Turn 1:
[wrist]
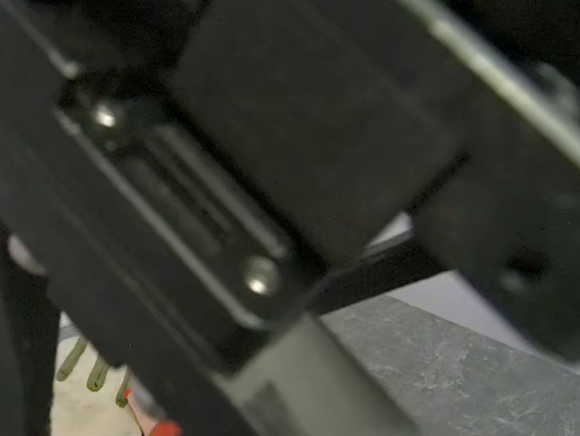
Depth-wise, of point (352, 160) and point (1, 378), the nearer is point (352, 160).
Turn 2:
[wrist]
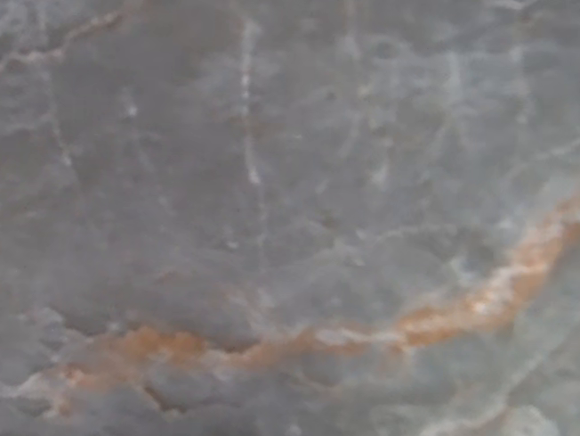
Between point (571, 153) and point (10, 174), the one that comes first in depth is point (10, 174).
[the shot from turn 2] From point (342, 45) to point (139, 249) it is 4 cm.
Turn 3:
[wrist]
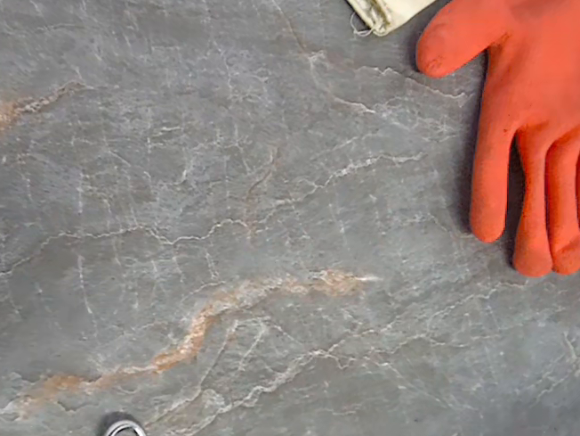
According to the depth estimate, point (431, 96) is 35 cm from the camera.
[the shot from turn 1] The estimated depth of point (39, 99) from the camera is 5 cm.
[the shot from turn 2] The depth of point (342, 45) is 10 cm.
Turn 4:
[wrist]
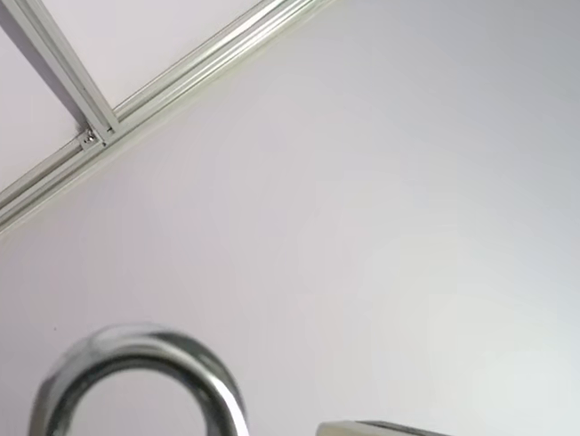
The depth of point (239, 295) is 75 cm.
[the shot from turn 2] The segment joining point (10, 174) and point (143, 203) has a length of 2 cm.
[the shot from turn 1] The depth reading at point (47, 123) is 5 cm.
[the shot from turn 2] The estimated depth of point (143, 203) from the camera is 9 cm.
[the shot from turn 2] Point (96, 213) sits 9 cm from the camera.
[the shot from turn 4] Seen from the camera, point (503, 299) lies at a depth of 73 cm.
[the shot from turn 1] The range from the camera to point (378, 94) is 6 cm.
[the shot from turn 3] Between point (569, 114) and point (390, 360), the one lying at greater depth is point (569, 114).
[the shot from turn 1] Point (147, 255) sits 5 cm from the camera.
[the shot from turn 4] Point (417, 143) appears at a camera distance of 80 cm.
